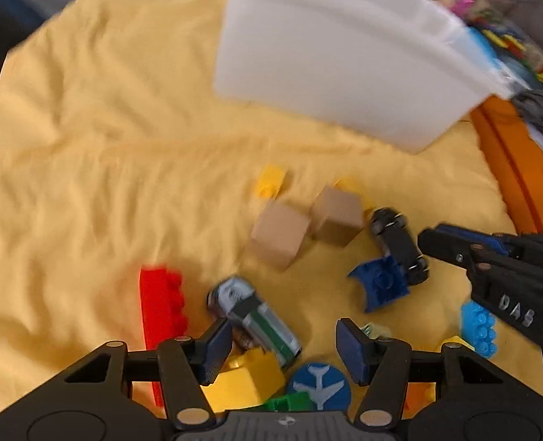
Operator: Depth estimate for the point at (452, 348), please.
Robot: 8 cm
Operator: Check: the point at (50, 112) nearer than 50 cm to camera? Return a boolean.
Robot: True
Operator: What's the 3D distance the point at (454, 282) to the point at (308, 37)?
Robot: 23 cm
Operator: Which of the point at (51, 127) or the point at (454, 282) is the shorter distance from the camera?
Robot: The point at (51, 127)
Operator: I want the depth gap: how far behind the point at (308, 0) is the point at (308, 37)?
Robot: 3 cm
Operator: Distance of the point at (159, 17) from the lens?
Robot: 29 cm
